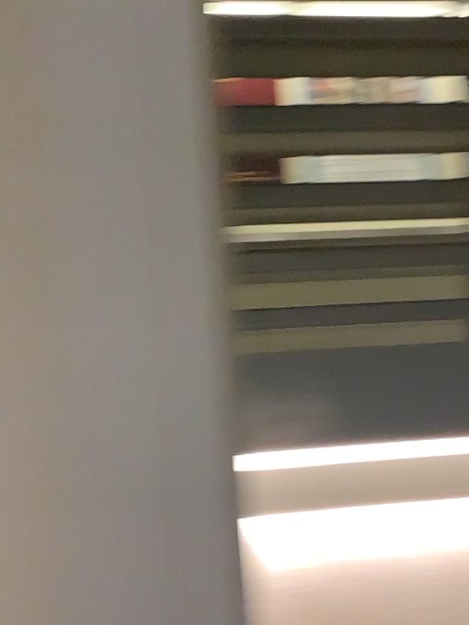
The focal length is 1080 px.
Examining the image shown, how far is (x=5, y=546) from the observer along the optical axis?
1414 mm

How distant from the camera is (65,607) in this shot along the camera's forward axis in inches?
56.0

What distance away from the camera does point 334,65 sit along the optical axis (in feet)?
9.88

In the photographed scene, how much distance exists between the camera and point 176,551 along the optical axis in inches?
56.6
